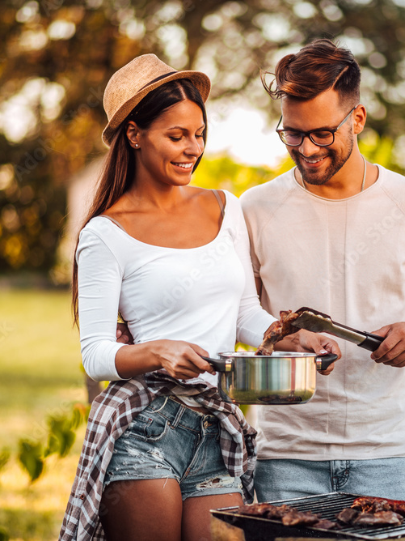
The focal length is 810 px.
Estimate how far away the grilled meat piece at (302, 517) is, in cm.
234.2
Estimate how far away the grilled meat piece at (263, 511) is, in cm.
245.9
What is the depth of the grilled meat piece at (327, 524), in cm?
234.4
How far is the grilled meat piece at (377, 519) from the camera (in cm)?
239.1
